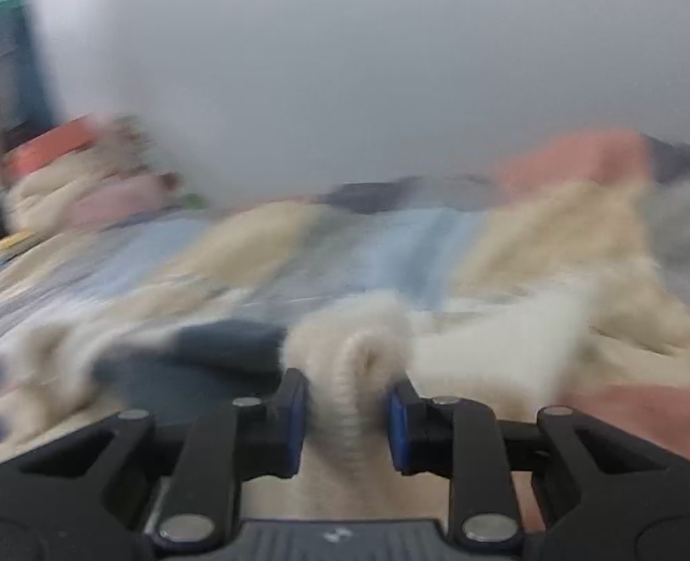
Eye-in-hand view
1. How far does the camera sit from the surface at 287,307? A rough figure will do.
It's about 60 cm away.
2. What's the distance to the surface at 88,150 from the camera position? A rough figure will do.
About 212 cm from the camera.
3. quick q: the surface at 670,17 under 50 cm from the cam?
no
4. How far would I have to move to get from the surface at 120,106 to the surface at 88,150 in a straight line? A rough figure will do.
Straight line: 26 cm.
5. What's the depth to the surface at 55,155? A rough figure will do.
The surface at 55,155 sits about 197 cm away.
6. Which object has the greater depth, the surface at 120,106 or the surface at 679,162?
The surface at 120,106 is the farther one.
7. What's the depth of the surface at 477,229 in this frame? A rough figure will do.
That's 67 cm.
8. How far do you reckon the surface at 670,17 is from the surface at 679,162? A rough figure will do.
approx 114 cm
